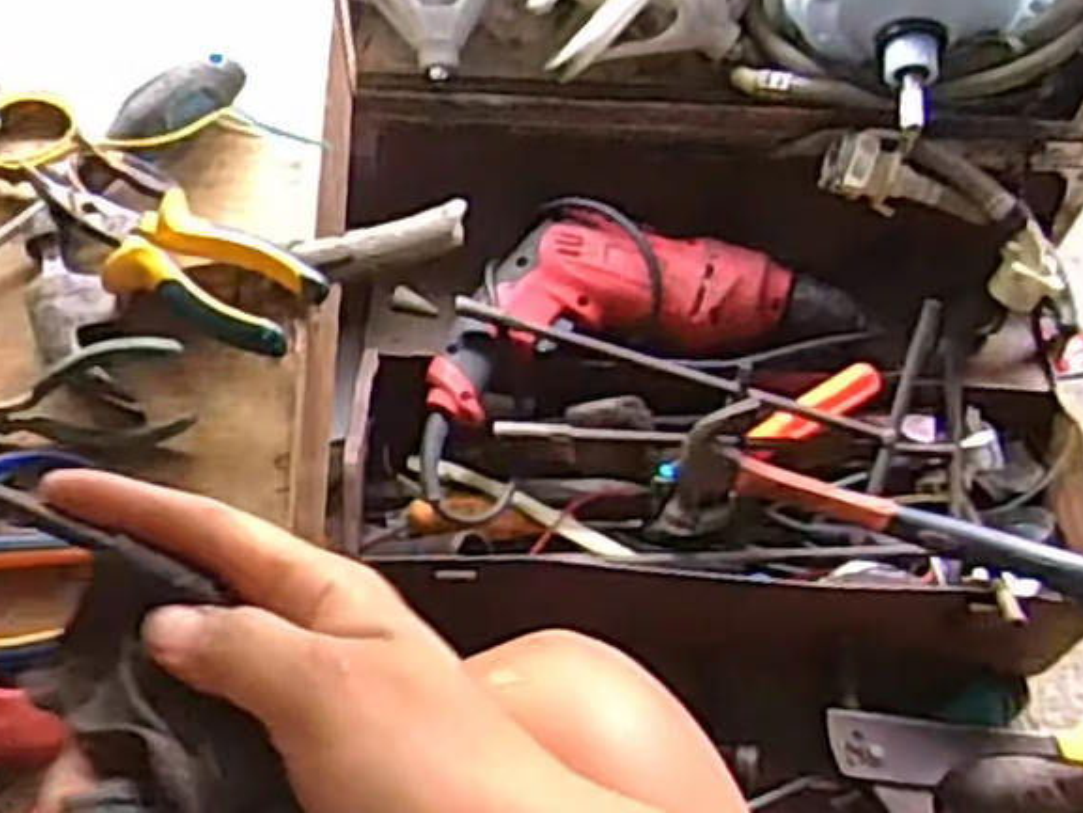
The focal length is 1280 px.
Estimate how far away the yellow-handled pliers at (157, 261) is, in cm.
60.0
